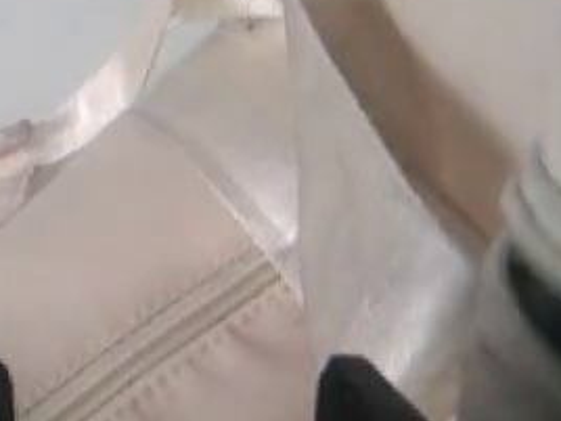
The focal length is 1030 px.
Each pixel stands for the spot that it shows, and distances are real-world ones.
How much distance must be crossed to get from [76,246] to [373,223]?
3.69 inches

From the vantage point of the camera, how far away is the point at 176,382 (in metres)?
0.231

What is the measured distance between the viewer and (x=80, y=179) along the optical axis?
0.273 metres

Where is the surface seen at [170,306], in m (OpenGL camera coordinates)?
(-0.026, -0.022, -0.240)

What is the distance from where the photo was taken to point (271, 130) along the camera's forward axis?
0.250 m

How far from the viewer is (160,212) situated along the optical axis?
0.837 feet

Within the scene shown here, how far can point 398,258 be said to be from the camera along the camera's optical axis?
18.6 centimetres

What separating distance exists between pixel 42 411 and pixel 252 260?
59mm

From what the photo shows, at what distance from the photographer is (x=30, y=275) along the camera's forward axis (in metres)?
0.252

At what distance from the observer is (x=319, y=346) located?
0.215 meters

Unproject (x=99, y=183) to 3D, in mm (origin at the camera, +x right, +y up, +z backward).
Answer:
(-48, 7, -268)

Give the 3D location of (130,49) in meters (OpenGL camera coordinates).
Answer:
(-0.046, 0.050, -0.314)

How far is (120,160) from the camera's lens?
271 mm

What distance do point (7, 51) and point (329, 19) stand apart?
7.36 inches

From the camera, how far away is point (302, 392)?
0.754ft

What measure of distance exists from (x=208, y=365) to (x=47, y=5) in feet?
0.719
